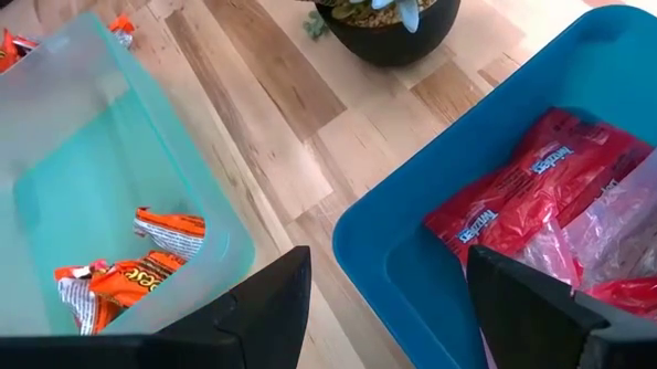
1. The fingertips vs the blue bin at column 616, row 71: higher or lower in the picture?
lower
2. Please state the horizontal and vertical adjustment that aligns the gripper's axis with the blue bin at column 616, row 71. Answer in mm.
124 to the right, 53 up
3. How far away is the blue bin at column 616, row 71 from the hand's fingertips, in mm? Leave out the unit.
171
